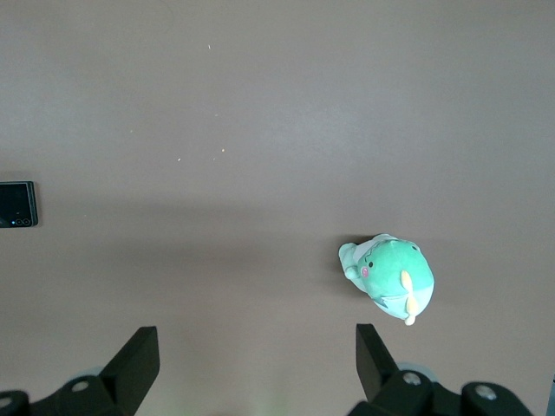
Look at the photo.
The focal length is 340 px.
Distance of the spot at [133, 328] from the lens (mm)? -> Approximately 655 millimetres.
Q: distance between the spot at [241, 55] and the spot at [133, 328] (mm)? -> Approximately 551 millimetres.
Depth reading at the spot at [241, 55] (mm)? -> Approximately 581 millimetres.
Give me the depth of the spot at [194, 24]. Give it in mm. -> Approximately 572 millimetres.
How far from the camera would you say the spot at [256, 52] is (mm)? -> Approximately 580 millimetres.
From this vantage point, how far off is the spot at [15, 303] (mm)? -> Approximately 645 millimetres.
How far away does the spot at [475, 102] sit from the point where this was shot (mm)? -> Approximately 594 millimetres.
